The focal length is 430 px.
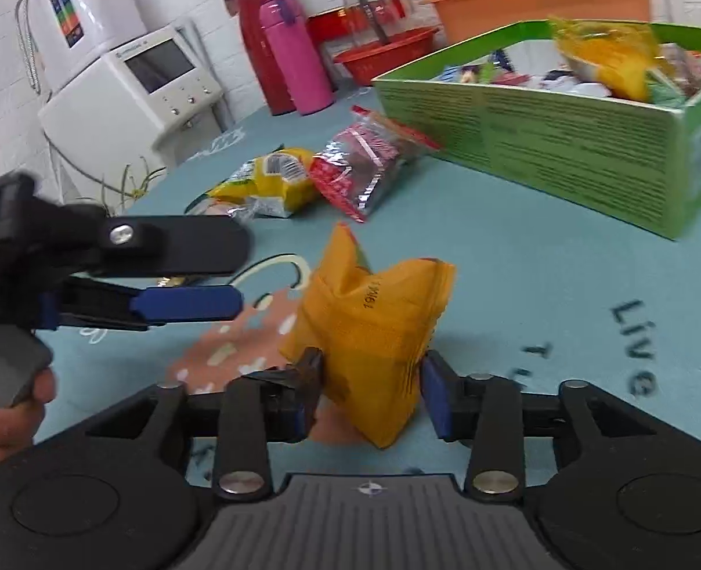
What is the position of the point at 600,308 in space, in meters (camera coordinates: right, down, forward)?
(0.108, 0.012, 0.165)

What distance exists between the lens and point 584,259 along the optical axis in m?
0.190

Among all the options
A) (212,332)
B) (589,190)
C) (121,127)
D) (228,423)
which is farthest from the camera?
(121,127)

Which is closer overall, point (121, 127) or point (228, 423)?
point (228, 423)

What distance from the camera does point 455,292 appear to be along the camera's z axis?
0.211 m

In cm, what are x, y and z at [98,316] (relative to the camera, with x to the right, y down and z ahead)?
(-10.8, 1.5, 16.3)

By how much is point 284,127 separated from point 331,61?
0.768 feet

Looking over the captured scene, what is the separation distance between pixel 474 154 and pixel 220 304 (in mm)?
200

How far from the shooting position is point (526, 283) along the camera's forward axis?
0.195 metres

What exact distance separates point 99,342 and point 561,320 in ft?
1.081

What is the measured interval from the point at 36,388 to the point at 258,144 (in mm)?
533

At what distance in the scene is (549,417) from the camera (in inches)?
3.27

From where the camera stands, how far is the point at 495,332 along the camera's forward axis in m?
0.180

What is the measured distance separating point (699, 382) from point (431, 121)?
258 millimetres

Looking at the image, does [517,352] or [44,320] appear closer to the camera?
[44,320]

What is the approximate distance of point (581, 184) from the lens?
0.210 meters

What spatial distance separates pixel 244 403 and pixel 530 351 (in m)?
0.125

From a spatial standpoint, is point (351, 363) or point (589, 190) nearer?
point (351, 363)

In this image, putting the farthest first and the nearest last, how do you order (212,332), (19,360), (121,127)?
(121,127)
(212,332)
(19,360)

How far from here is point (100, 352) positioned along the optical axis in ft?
0.981

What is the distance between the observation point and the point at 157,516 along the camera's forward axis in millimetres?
49

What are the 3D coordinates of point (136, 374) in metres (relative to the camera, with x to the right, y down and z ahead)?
(-0.141, 0.060, 0.257)

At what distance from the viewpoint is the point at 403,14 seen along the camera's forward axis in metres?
0.638
